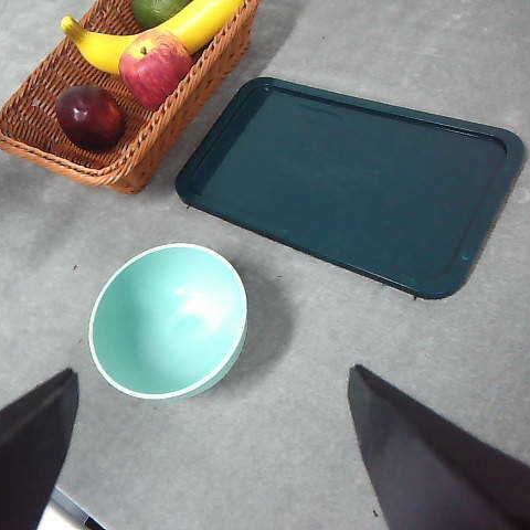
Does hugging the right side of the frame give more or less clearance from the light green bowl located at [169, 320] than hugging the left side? More.
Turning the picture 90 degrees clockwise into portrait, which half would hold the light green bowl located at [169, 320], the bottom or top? Top.
